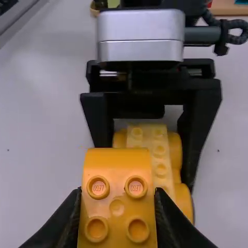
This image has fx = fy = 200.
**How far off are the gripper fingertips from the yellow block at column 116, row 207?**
0.8 cm.

